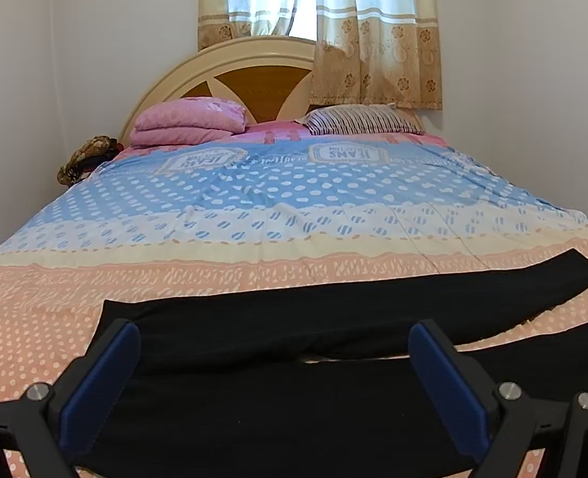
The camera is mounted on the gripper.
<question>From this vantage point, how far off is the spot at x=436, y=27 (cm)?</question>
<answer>The distance between the camera and the spot at x=436, y=27 comes out to 160.2 centimetres.</answer>
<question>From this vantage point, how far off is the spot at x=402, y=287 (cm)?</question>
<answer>The distance between the camera and the spot at x=402, y=287 comes out to 44.0 centimetres.</answer>
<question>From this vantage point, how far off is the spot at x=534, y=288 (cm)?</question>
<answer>The distance between the camera and the spot at x=534, y=288 comes out to 40.1 centimetres.</answer>
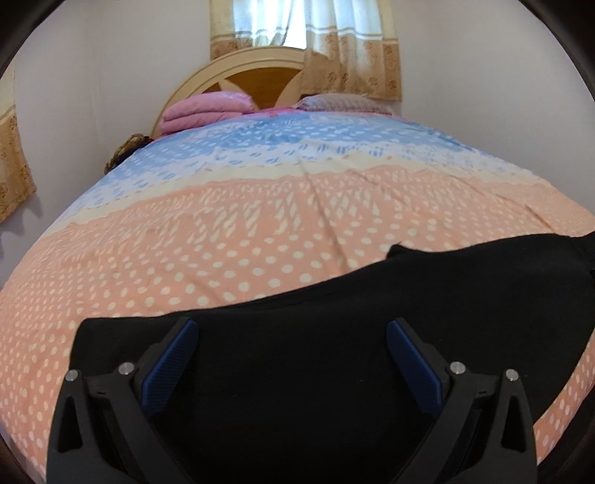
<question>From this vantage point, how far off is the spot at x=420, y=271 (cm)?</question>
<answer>The distance between the camera and the spot at x=420, y=271 comes out to 13.4 centimetres.</answer>
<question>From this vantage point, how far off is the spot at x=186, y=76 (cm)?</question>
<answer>The distance between the camera and the spot at x=186, y=76 comes out to 120.5 centimetres.</answer>
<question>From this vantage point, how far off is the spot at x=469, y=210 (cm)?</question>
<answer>The distance between the camera and the spot at x=469, y=210 comes out to 22.4 centimetres.</answer>
